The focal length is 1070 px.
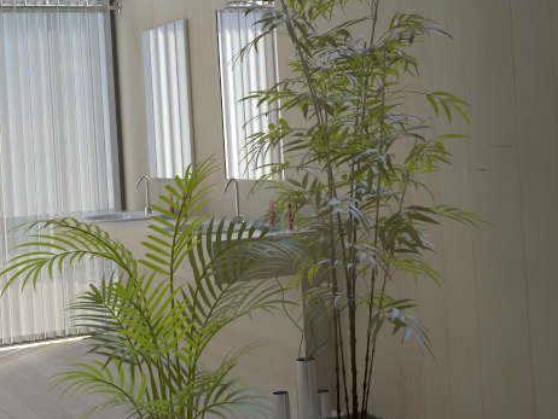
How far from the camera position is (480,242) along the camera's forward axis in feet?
12.0

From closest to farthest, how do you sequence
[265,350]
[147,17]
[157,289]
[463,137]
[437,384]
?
[157,289] → [463,137] → [437,384] → [265,350] → [147,17]

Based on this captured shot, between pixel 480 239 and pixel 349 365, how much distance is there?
1090mm

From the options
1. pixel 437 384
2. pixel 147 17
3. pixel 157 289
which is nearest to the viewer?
pixel 157 289

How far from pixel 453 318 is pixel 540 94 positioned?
3.02ft

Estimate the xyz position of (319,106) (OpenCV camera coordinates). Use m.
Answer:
(0.12, -0.31, 3.19)

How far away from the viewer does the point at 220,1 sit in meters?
5.35

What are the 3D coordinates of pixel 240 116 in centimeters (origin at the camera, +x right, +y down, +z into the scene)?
(-19, -46, 526)

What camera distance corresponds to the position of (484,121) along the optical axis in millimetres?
3567

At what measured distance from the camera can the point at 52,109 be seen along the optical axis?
6532mm

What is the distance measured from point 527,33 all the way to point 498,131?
347 millimetres

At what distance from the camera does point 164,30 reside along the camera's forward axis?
599 centimetres

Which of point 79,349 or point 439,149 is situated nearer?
point 439,149

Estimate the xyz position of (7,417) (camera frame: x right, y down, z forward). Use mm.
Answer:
(-1213, 925, 4843)

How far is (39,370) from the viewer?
19.1ft

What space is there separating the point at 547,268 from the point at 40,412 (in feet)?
8.41

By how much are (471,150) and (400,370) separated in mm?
988

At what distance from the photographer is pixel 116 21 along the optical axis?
678cm

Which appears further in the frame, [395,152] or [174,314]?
[395,152]

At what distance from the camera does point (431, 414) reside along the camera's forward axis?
4.00 metres

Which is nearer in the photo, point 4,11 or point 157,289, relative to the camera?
point 157,289

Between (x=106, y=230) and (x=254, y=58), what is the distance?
1234 mm

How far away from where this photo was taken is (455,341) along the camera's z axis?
3.83 m
